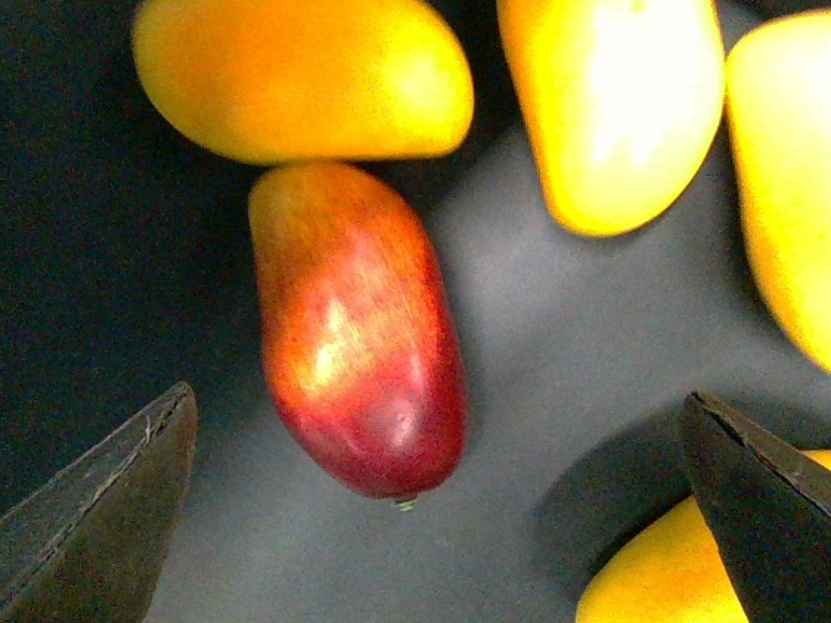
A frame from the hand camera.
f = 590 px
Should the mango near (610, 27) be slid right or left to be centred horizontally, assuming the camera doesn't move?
Left
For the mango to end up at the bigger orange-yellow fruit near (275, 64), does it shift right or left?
Left
